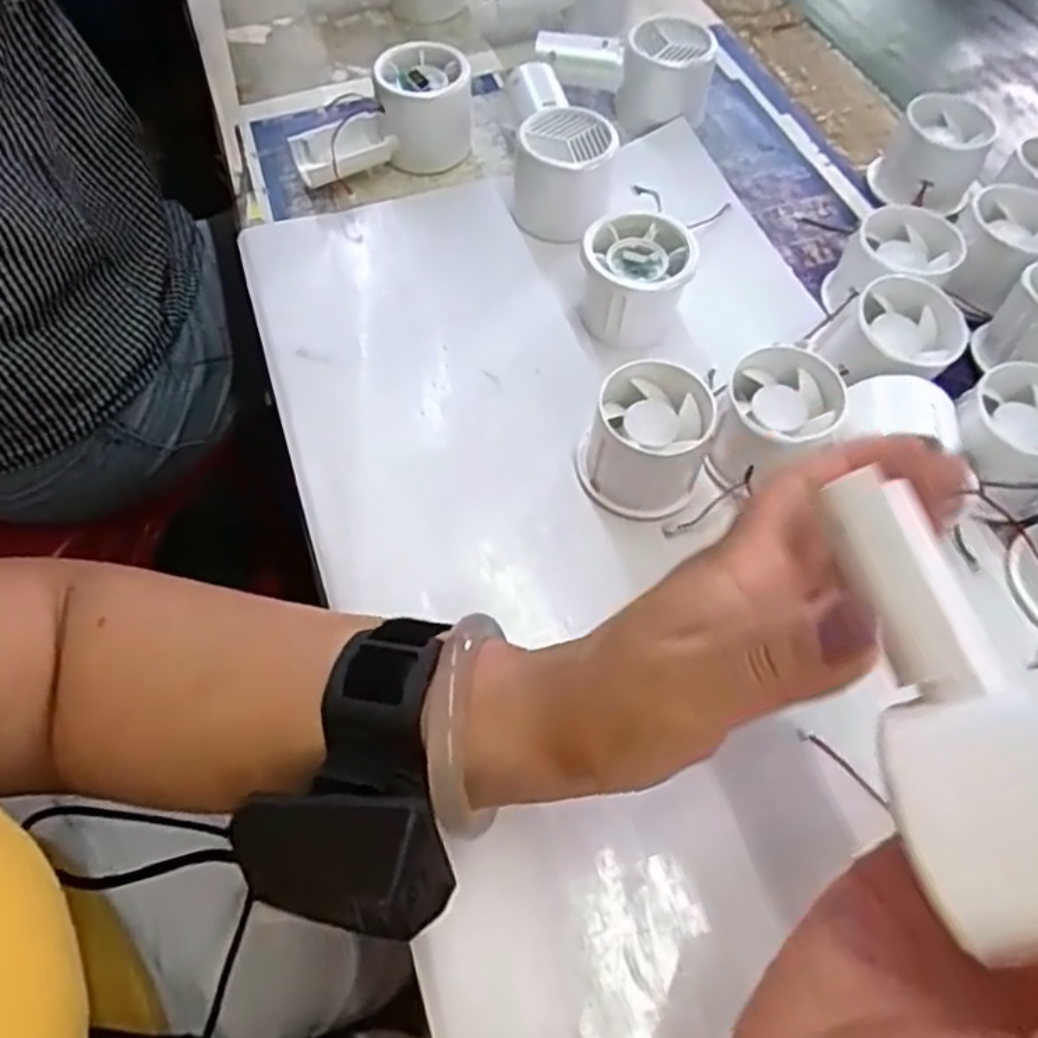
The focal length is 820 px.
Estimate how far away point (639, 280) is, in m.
0.40
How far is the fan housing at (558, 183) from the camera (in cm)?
47.9
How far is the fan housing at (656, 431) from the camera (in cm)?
37.4
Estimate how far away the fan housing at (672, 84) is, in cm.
53.2
